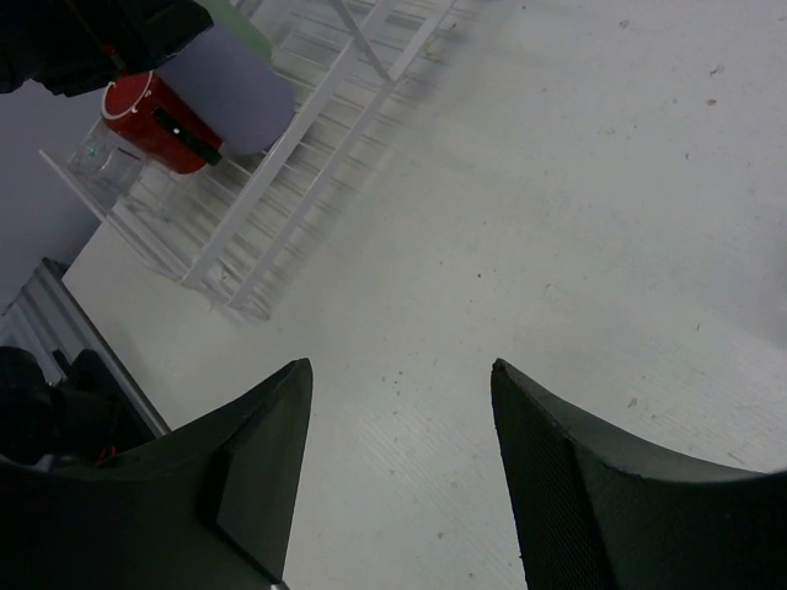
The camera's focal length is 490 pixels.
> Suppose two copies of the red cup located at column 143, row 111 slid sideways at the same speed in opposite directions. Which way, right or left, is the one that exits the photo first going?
left
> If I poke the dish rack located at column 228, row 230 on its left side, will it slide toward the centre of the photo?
yes
